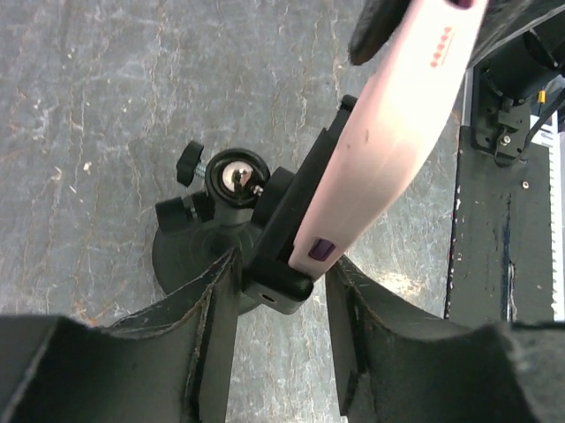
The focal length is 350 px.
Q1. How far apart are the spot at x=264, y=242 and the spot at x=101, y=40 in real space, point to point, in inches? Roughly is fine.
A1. 13 inches

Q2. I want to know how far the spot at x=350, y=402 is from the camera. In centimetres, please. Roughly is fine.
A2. 9 centimetres

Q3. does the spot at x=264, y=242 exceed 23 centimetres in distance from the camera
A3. No

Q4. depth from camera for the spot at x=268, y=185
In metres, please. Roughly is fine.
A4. 0.14 metres

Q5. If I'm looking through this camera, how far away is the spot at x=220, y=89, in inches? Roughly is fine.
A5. 14 inches

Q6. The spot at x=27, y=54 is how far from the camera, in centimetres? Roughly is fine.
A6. 32 centimetres

